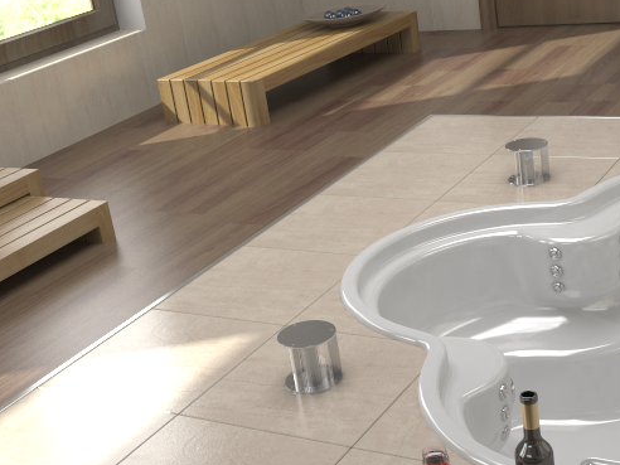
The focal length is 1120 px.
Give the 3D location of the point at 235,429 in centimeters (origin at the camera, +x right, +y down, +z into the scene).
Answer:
(-18, 47, 267)

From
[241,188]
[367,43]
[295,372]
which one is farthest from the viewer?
[367,43]

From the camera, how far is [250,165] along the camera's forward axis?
468cm

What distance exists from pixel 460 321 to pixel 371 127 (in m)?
1.43

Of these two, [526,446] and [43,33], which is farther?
[43,33]

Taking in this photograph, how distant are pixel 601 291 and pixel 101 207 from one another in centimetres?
177

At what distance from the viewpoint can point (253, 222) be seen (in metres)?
4.01

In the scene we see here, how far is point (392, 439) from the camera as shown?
2514 mm

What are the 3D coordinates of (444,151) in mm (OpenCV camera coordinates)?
(534, -321, 4445)

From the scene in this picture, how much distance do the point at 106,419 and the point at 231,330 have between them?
508 mm

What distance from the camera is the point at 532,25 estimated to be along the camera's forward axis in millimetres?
6409

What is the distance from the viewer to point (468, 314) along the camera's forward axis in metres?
3.76

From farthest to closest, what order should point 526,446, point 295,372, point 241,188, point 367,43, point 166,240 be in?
1. point 367,43
2. point 241,188
3. point 166,240
4. point 295,372
5. point 526,446

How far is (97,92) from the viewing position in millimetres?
5604

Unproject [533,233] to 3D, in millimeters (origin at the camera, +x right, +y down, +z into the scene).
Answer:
(730, 4, 3640)

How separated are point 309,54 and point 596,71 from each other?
138 centimetres

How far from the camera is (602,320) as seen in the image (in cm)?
370

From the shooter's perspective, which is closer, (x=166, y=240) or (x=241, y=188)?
(x=166, y=240)

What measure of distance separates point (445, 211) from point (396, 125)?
1160mm

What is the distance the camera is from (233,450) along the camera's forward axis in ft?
8.45

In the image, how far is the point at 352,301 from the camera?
3.19 m

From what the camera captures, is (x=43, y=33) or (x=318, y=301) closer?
(x=318, y=301)

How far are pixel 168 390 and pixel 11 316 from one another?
863 millimetres
